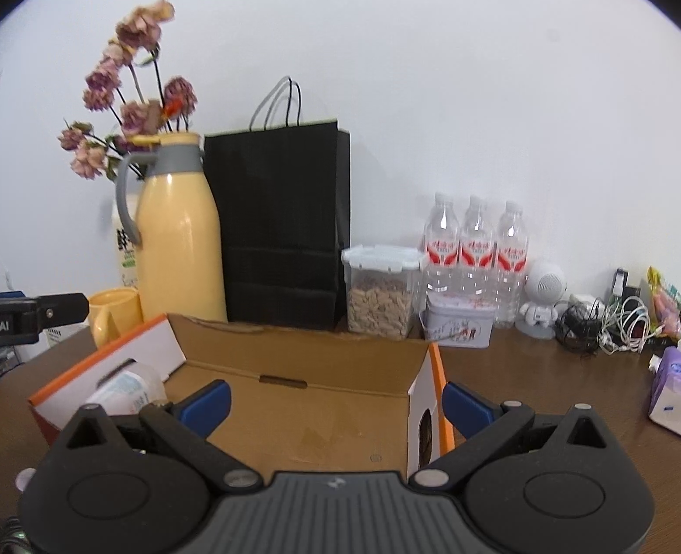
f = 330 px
camera to the spot at pixel (339, 315) distance pls
Answer in cm. Leave out the unit.
Answer: 53.5
So which is further, the bottle at pixel (123, 388) or the brown counter at pixel (533, 374)?
Answer: brown counter
Depth reading at the spot at pixel (418, 395) (cm)? Leave out the unit.
Answer: 29.9
Straight-line distance, the brown counter at pixel (533, 374) to the bottle at pixel (123, 388) (cm)? Leave out the unit.
Answer: 48.3
How far from the camera would you say the spot at pixel (544, 230) is (cm)? Leave out the unit.
Answer: 52.1
At what distance from the camera does the spot at pixel (486, 157) appear (cm)? Leave out the unit.
Answer: 51.6
